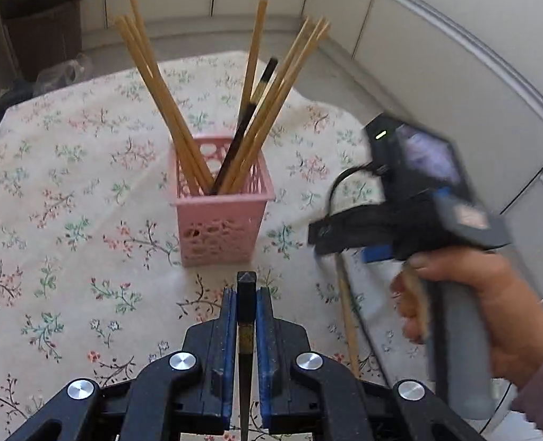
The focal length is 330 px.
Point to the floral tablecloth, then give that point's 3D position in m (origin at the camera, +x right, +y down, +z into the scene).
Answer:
(62, 210), at (-0.228, -0.010, 0.308)

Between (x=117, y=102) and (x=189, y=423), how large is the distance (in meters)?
0.456

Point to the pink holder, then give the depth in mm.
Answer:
(221, 210), 243 mm

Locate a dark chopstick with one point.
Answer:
(245, 348)

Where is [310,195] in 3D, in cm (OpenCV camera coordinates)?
(4.7, -3.0, 38.7)

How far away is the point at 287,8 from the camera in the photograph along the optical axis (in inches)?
46.77

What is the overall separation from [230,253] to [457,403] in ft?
0.750

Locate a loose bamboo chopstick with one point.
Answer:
[348, 327]

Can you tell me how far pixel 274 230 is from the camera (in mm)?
350

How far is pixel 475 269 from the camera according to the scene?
0.158 meters

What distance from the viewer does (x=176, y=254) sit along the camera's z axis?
310mm

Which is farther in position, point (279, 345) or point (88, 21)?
point (88, 21)

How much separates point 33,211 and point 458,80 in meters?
0.947

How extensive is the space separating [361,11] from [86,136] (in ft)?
3.289

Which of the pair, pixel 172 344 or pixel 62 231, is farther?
pixel 62 231

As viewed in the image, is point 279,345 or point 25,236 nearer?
point 279,345

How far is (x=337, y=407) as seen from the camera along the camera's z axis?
0.063m

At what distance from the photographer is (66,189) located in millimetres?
322

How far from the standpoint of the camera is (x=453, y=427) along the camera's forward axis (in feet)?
0.175

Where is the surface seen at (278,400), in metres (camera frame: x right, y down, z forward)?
(0.002, 0.043, 0.070)

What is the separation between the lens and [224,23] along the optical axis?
114.3 cm
